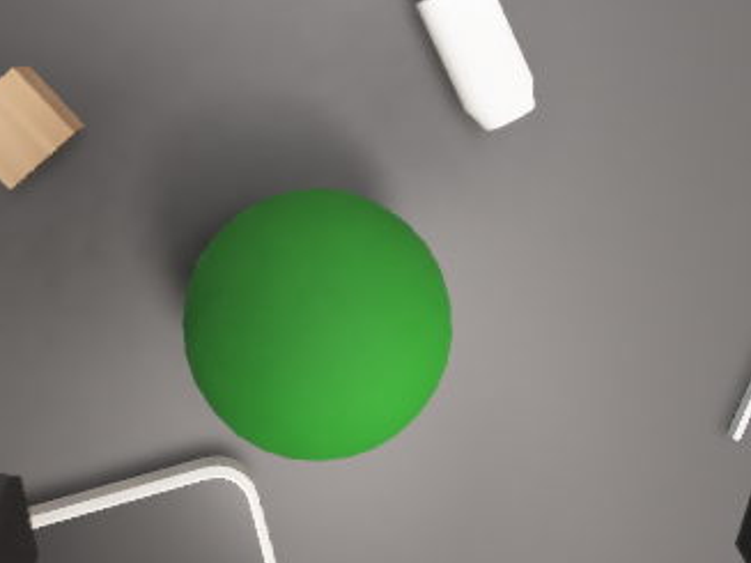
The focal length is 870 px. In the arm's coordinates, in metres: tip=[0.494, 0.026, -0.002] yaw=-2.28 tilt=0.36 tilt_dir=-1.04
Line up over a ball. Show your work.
Ball: at (318, 325)
Where the gripper would land: (336, 385)
Offset right in the picture ≈ -0.003 m
Offset up in the picture ≈ 0.011 m
Picture right, in the arm's axes = (cos(yaw), sin(yaw)) = (cos(-2.28), sin(-2.28)) = (-0.651, -0.759)
Picture up, in the arm's axes = (-sin(yaw), cos(yaw)) = (0.759, -0.651)
Move = offset right × picture right + offset up × picture up = -0.003 × (-0.651, -0.759) + 0.011 × (0.759, -0.651) = (0.010, -0.005) m
Target = tip + move = (0.494, 0.026) + (0.010, -0.005) = (0.504, 0.021) m
Length of the move = √(0.010² + (-0.005)²) = 0.011 m
Lined up to begin with (within 0.02 m)? 0.011 < 0.02, so yes
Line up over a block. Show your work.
Block: at (17, 125)
Where the gripper would land: (336, 385)
Offset right in the picture ≈ -0.057 m
Offset up in the picture ≈ 0.042 m
Picture right, in the arm's axes = (cos(yaw), sin(yaw)) = (cos(-2.28), sin(-2.28)) = (-0.651, -0.759)
Picture up, in the arm's axes = (-sin(yaw), cos(yaw)) = (0.759, -0.651)
Move = offset right × picture right + offset up × picture up = -0.057 × (-0.651, -0.759) + 0.042 × (0.759, -0.651) = (0.069, 0.016) m
Target = tip + move = (0.494, 0.026) + (0.069, 0.016) = (0.563, 0.042) m
Length of the move = √(0.069² + 0.016²) = 0.071 m
Lined up to begin with (within 0.02 m)? 0.071 ≥ 0.02, so no
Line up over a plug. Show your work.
Plug: at (469, 31)
Where the gripper would land: (336, 385)
Offset right in the picture ≈ 0.037 m
Offset up in the picture ≈ 0.060 m
Picture right, in the arm's axes = (cos(yaw), sin(yaw)) = (cos(-2.28), sin(-2.28)) = (-0.651, -0.759)
Picture up, in the arm's axes = (-sin(yaw), cos(yaw)) = (0.759, -0.651)
Move = offset right × picture right + offset up × picture up = 0.037 × (-0.651, -0.759) + 0.060 × (0.759, -0.651) = (0.021, -0.067) m
Target = tip + move = (0.494, 0.026) + (0.021, -0.067) = (0.515, -0.041) m
Length of the move = √(0.021² + (-0.067)²) = 0.070 m
Lined up to begin with (within 0.02 m)? 0.070 ≥ 0.02, so no
